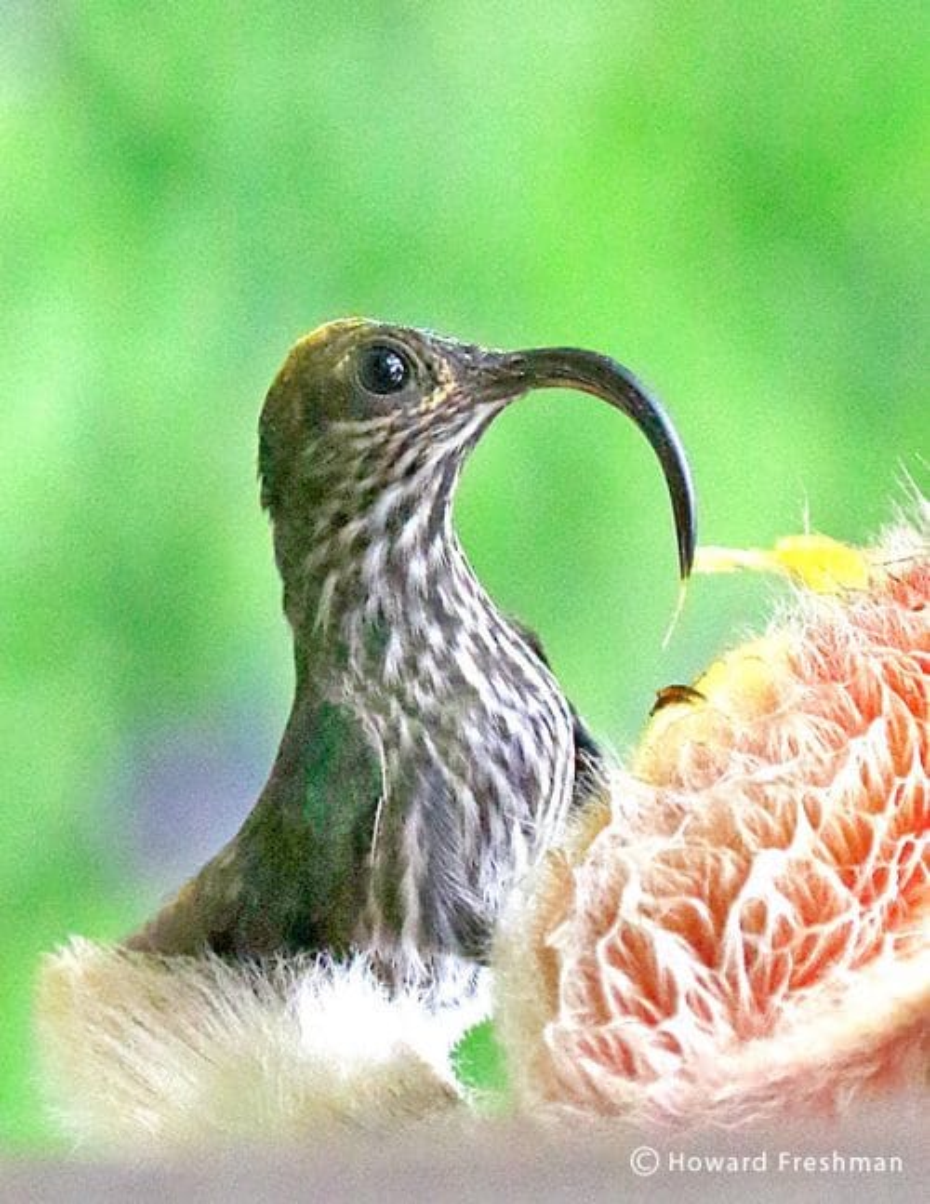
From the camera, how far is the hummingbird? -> 22.5 cm
